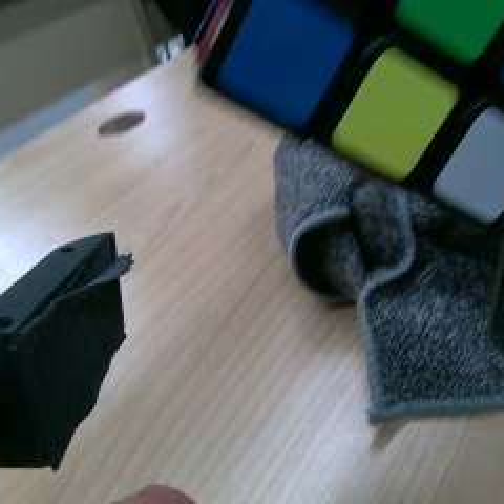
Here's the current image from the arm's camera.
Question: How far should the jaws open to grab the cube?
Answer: 2 cm.

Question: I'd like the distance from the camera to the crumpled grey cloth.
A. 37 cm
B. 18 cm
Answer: B

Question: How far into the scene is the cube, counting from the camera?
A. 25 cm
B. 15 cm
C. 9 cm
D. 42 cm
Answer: C

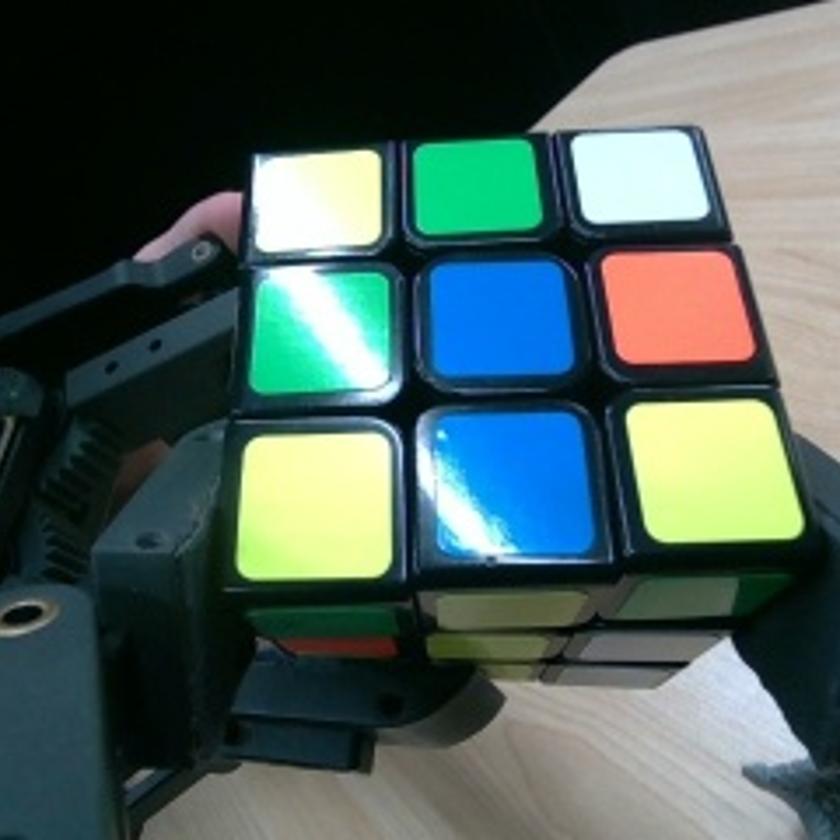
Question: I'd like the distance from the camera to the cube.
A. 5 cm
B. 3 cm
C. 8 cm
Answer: C

